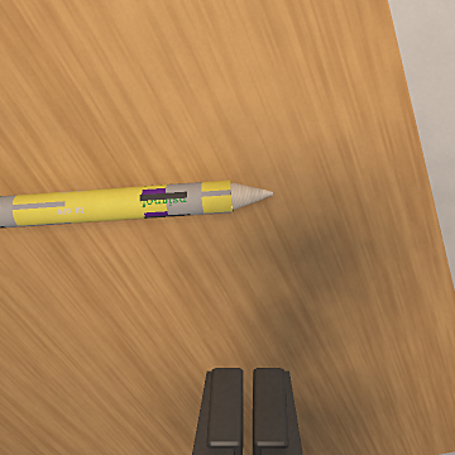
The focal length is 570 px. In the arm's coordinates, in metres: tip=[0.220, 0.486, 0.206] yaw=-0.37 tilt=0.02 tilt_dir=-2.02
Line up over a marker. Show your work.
Marker: at (105, 205)
Spot straight below the gripper: (250, 127)
Error right in the image: about -0.057 m
Error up in the image: about -0.029 m
Image right, in the arm's axes = (cos(yaw), sin(yaw)) = (cos(-0.37), sin(-0.37)) = (0.932, -0.362)
Image up, in the arm's axes = (-sin(yaw), cos(yaw)) = (0.362, 0.932)
Move = error right * image right + error up * image up = -0.057 * (0.932, -0.362) + (-0.029) * (0.362, 0.932) = (-0.064, -0.006) m
New position = tip + move = (0.220, 0.486) + (-0.064, -0.006) = (0.156, 0.480) m
Distance to move = sqrt((-0.064)^2 + (-0.006)^2) = 0.064 m
Lined up to begin with (within 0.02 m)? 0.064 >= 0.02, so no
